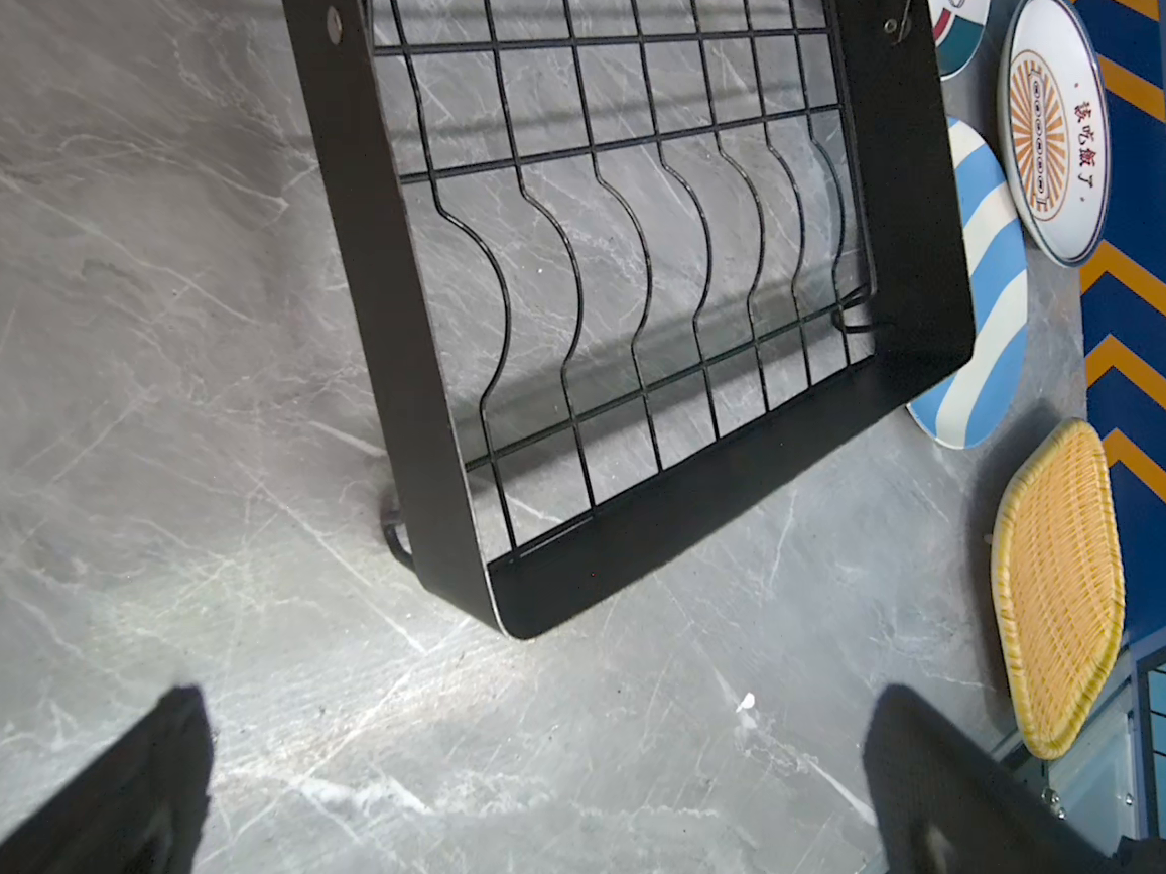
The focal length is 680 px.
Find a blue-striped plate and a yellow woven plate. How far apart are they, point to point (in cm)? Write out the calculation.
Blue-striped plate: at (961, 412), depth ~ 45.4 cm
Yellow woven plate: at (1055, 538), depth ~ 49.3 cm
Difference in the image plane ~ 12.9 cm
Depth difference = 49.3 - 45.4 = 3.9 cm
Distance = sqrt(difference in the image plane**2 + depth difference**2) = sqrt(12.9**2 + 3.9**2) = 13.5 cm
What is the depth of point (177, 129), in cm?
20.0
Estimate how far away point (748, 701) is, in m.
0.334
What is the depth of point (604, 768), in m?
0.283
